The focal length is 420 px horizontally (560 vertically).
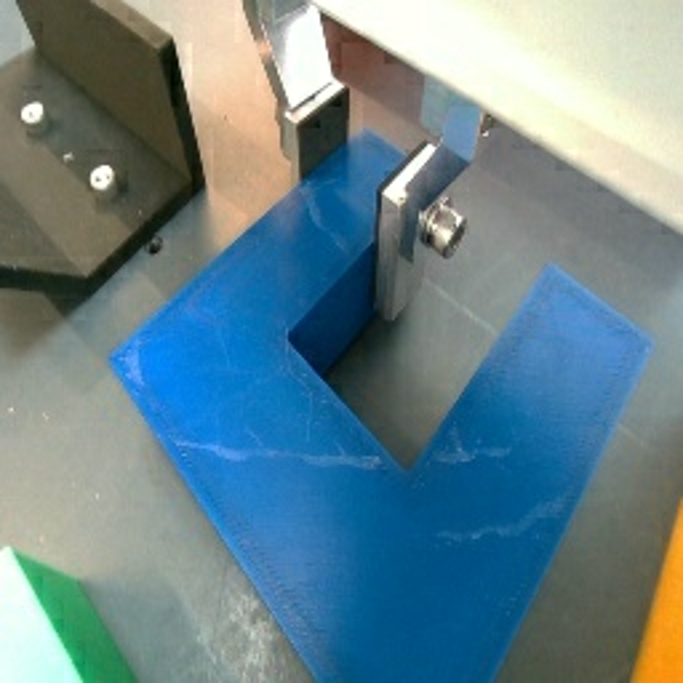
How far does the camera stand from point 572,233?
0.171m

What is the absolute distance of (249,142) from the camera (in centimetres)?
19.2

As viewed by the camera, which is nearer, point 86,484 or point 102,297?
point 86,484

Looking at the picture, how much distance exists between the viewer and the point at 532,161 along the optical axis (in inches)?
7.46

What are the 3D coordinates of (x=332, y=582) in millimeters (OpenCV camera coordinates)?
(0, 38, 86)

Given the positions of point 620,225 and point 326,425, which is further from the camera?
point 620,225

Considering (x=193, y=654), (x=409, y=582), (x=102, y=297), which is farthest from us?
(x=102, y=297)

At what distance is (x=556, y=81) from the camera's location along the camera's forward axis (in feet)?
0.192

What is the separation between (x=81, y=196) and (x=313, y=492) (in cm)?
14.1

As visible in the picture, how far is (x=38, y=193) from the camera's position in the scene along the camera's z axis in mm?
168

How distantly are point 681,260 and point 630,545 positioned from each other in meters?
0.098

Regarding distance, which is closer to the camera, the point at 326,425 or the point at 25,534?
the point at 326,425

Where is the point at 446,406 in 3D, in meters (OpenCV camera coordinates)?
(0.038, 0.016, 0.139)

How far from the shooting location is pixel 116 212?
0.538 feet

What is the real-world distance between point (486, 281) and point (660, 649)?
0.097 metres

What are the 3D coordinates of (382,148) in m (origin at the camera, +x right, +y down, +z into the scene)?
(0.017, -0.049, 0.142)

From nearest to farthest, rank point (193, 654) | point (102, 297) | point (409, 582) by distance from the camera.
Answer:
point (409, 582) → point (193, 654) → point (102, 297)

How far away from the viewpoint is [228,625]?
0.111 m

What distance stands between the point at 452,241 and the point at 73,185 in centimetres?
15.3

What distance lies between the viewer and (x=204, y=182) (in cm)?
17.8

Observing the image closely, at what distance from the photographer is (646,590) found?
11.6 cm

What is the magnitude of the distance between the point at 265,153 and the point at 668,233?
0.572 feet

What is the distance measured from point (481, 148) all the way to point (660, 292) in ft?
0.281
